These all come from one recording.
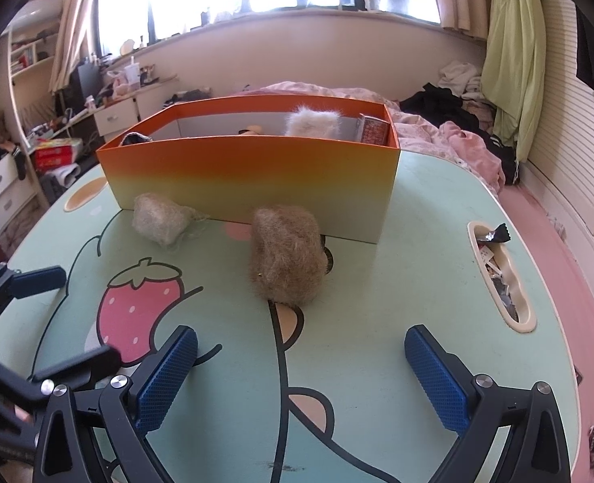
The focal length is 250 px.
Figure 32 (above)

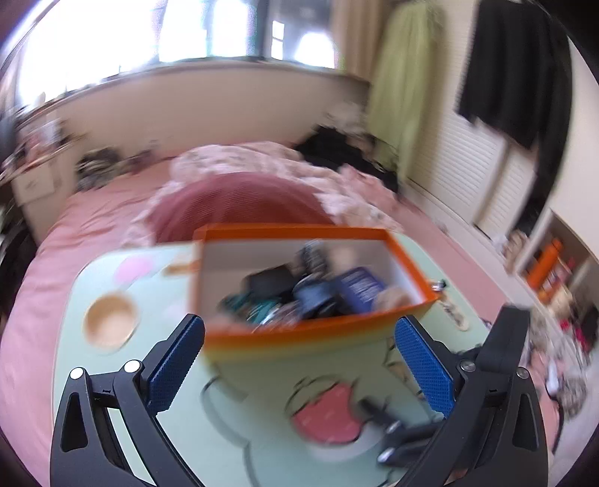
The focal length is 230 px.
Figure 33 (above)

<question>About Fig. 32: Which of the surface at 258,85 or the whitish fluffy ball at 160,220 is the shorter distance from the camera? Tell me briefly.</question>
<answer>Should be the whitish fluffy ball at 160,220.</answer>
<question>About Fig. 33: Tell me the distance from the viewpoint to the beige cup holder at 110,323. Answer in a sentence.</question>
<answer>Its depth is about 194 mm.</answer>
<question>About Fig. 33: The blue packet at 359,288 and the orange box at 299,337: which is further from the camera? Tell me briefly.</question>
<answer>Farther: the blue packet</answer>
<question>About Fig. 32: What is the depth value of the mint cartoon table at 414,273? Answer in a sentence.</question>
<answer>That's 142 mm.</answer>
